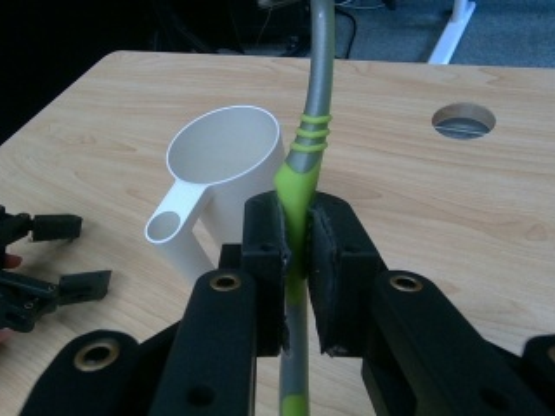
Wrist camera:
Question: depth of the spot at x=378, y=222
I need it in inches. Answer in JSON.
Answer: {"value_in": 11.5}

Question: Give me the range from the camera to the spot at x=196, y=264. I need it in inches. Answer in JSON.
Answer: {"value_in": 8.8}

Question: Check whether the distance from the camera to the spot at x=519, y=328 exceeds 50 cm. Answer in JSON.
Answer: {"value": false}

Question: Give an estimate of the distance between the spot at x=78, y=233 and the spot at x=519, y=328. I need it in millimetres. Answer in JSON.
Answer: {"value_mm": 354}

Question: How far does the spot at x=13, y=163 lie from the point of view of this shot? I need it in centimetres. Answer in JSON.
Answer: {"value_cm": 45.8}

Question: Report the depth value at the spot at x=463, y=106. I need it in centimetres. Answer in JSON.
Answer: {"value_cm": 35.5}

